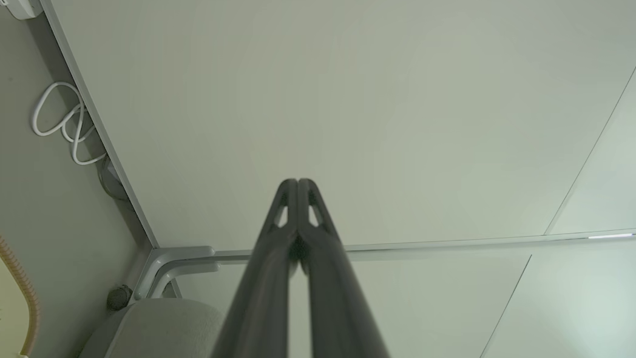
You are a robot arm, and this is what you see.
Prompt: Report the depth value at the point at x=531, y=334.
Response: 1.223 m

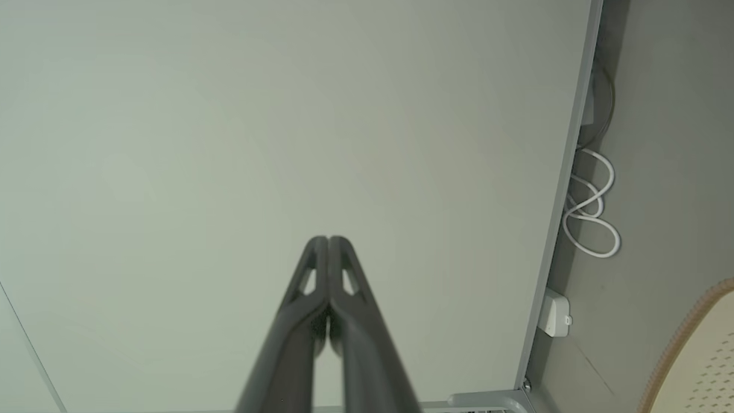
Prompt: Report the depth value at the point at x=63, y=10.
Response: 0.513 m

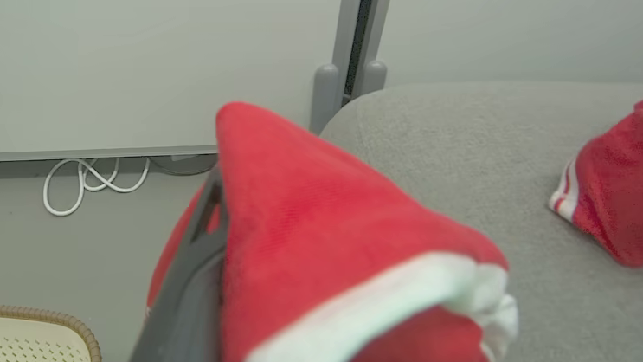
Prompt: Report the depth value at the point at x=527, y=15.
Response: 0.706 m

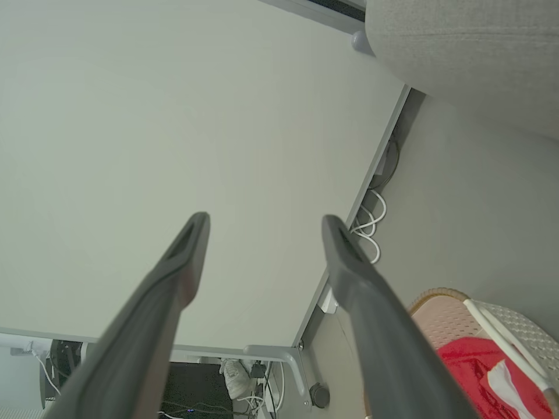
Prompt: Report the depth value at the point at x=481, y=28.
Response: 0.189 m

